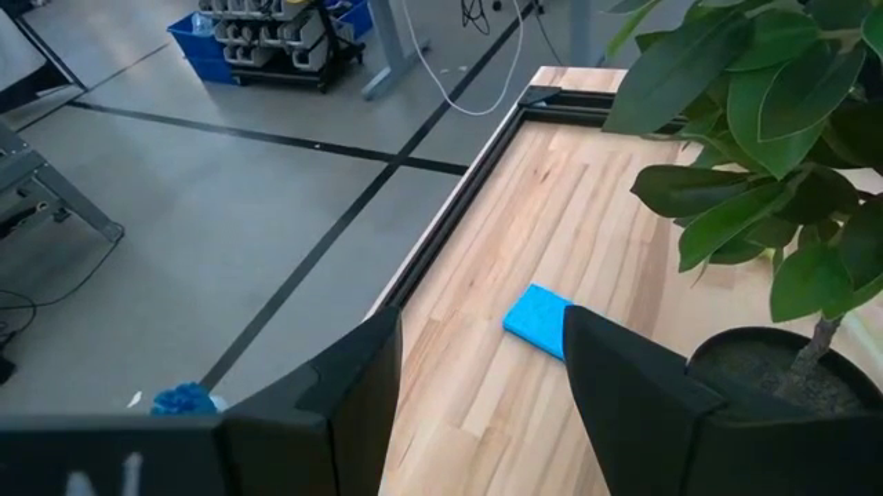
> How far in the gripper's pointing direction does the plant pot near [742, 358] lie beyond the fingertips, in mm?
The plant pot near [742, 358]: 200 millimetres.
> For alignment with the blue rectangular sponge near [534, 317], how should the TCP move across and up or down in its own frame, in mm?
Move the gripper 87 millimetres right and 179 millimetres down.
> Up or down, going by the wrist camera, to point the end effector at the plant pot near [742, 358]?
Looks like down.
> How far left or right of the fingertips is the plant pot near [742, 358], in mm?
Roughly 221 millimetres right.
